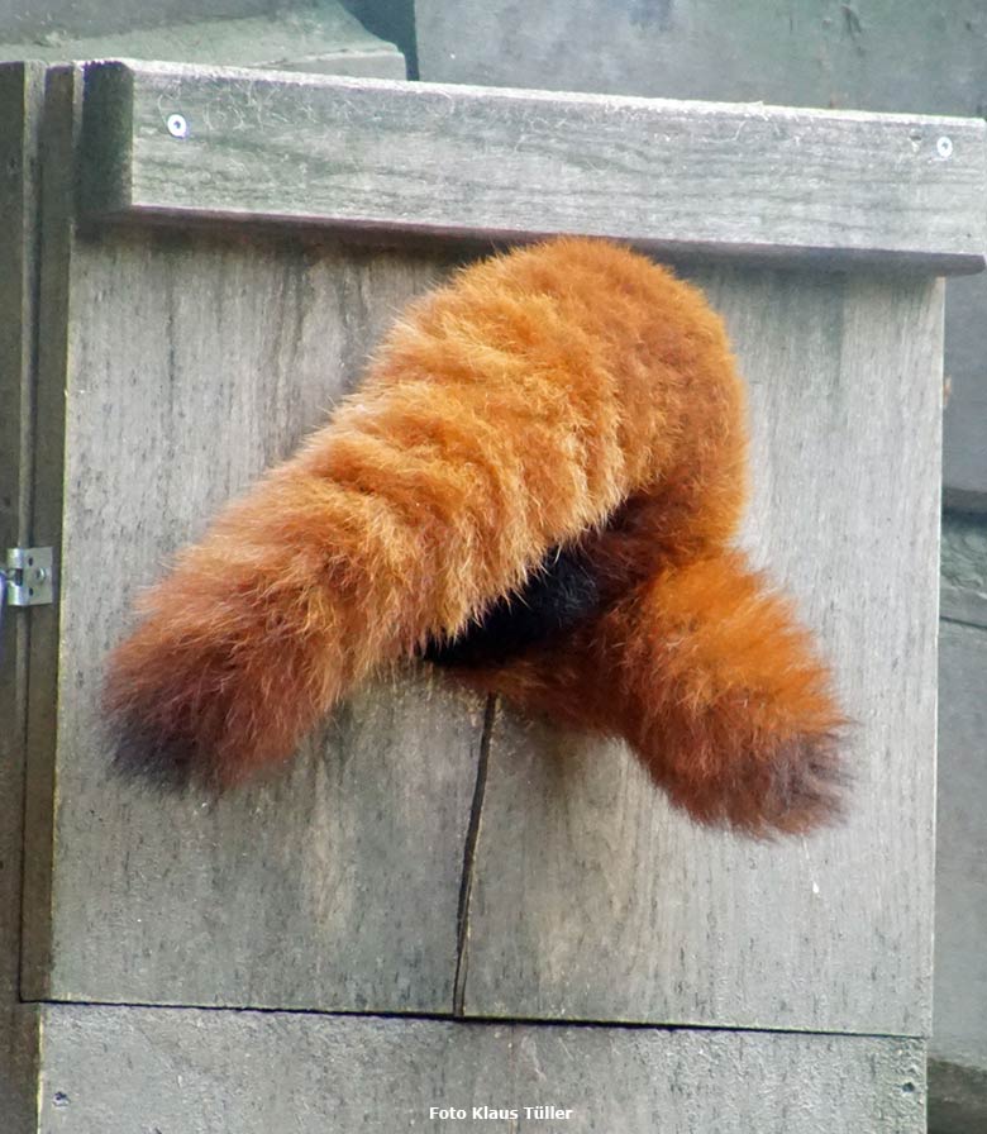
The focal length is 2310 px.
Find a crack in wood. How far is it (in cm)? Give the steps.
Location: (471, 858)
Opposite edges: (453, 1015), (491, 694)
Apparent span = √((491 - 453)² + (1015 - 694)²) = 323 px
True span ≈ 19.0 cm
Depth = focal length · true span / apparent span = 2310 · 19.0 / 323 = 135.9 cm
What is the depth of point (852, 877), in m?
1.414
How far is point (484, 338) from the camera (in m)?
1.261
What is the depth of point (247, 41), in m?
1.732
